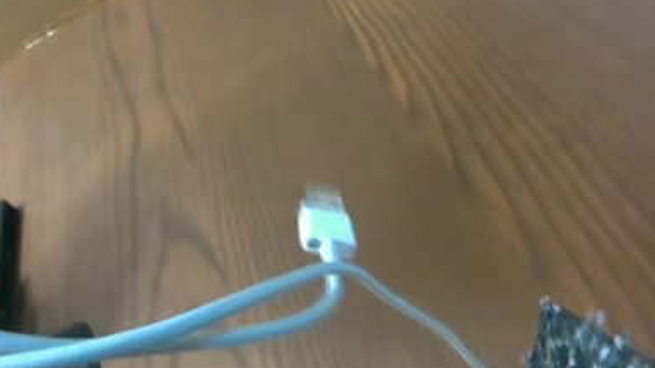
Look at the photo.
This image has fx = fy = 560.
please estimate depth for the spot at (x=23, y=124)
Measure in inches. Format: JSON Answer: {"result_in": 26.6}
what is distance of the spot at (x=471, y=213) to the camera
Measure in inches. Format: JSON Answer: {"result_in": 14.4}
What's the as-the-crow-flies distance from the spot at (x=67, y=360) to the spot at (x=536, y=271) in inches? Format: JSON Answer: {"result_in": 11.6}
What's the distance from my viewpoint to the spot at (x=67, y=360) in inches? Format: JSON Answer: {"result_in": 3.2}
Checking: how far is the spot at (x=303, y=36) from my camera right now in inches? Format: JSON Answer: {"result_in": 21.6}
